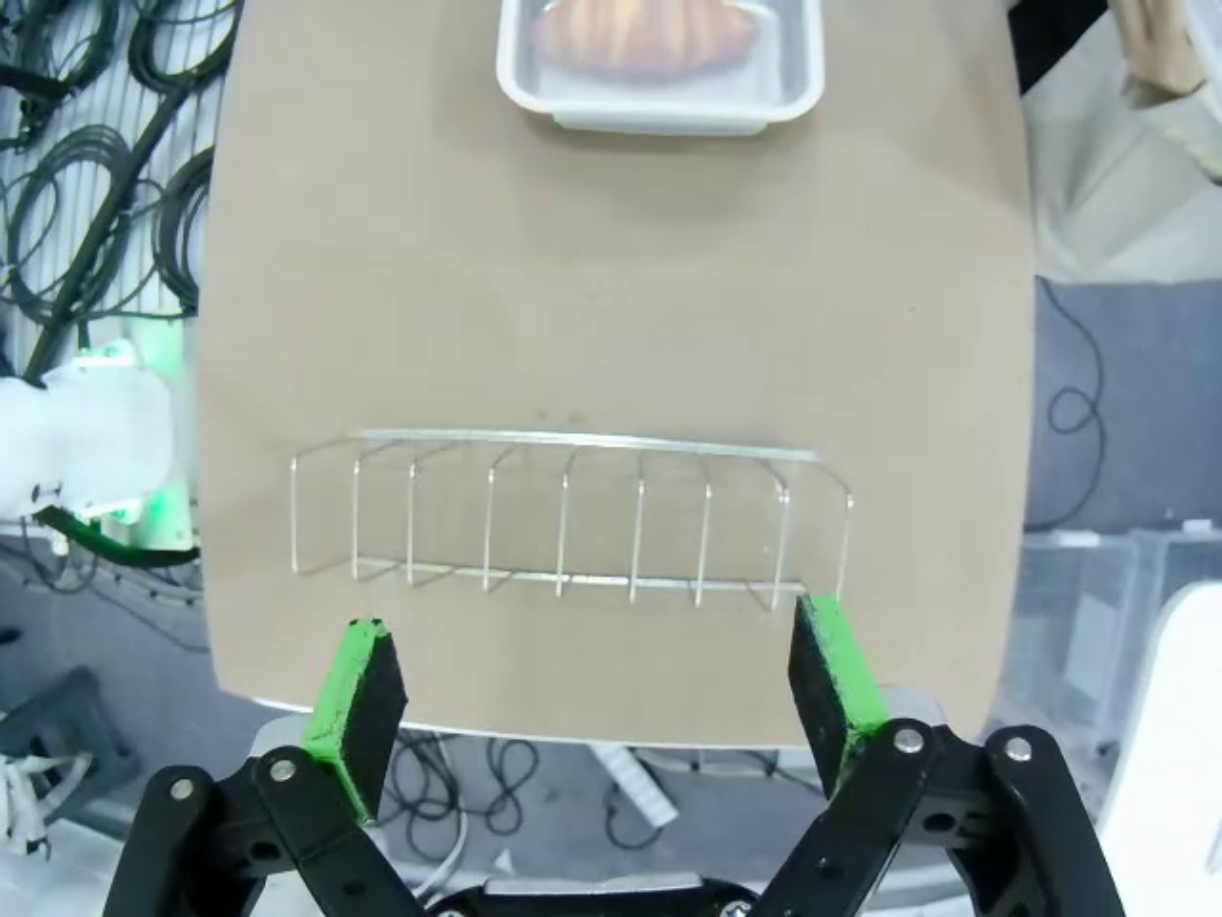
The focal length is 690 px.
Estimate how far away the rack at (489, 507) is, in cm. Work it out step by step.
True size ≈ 10.7 cm
Edges: (563, 596), (575, 434)
Size in the image = √((575 − 563)² + (596 − 434)²) = 162 px
Distance from the camera = focal length × true size / size in the image = 690 × 10.7 / 162 = 45.6 cm
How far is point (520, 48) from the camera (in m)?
0.364
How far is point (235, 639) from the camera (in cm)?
47.0
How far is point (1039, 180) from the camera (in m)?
0.418
